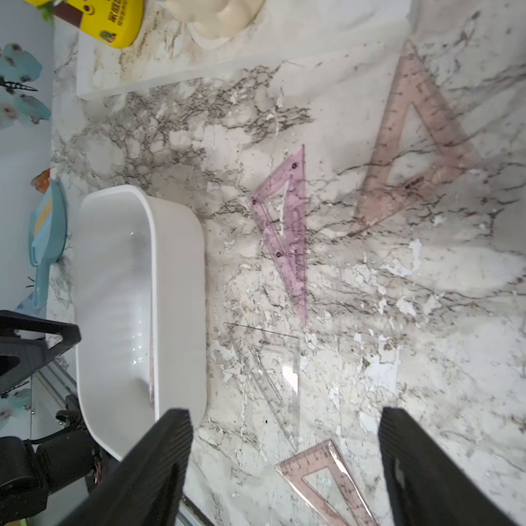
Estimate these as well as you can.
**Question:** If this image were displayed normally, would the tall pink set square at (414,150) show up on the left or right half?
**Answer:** right

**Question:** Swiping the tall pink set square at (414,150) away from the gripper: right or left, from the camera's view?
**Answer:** right

